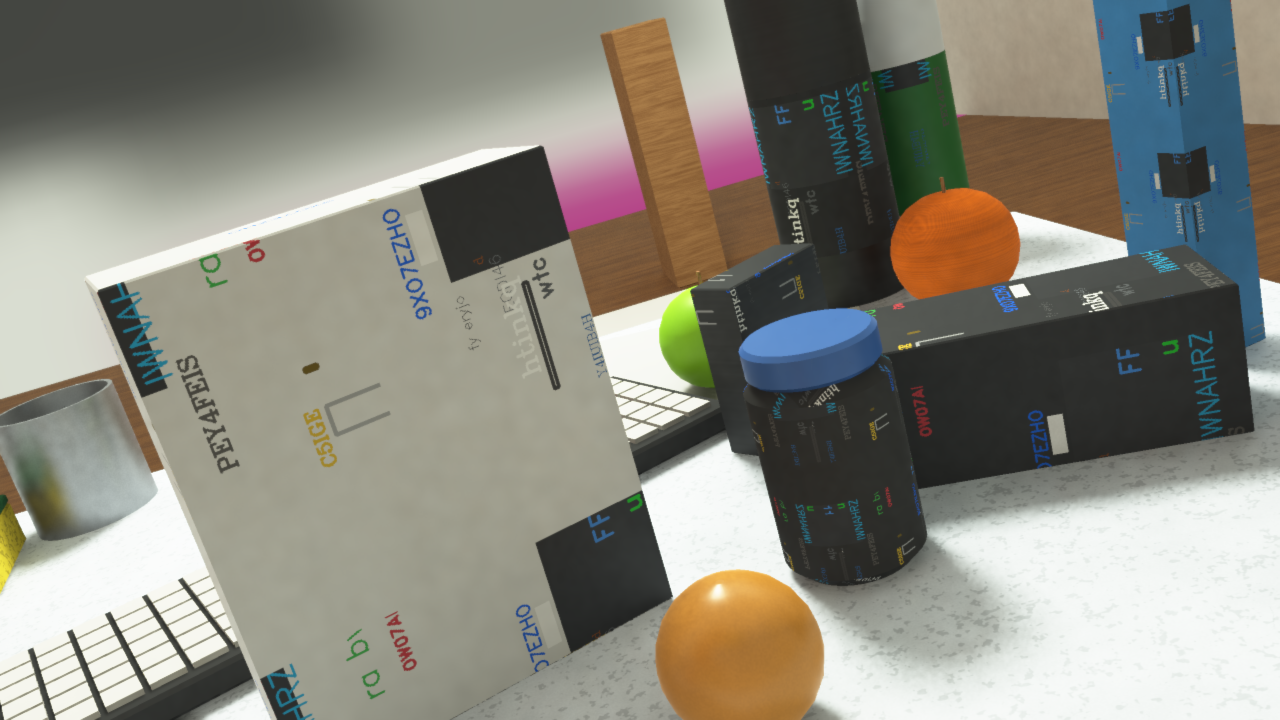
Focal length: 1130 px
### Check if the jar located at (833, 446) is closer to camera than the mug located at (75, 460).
yes

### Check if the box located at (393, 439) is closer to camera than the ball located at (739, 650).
no

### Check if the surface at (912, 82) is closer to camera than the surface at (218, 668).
no

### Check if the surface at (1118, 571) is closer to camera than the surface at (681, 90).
yes

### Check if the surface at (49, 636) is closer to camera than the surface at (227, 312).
no

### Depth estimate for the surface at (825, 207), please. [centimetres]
Somewhere near 78.2 cm.

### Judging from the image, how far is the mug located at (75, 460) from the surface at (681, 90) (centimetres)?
Looks like 295.4 cm.

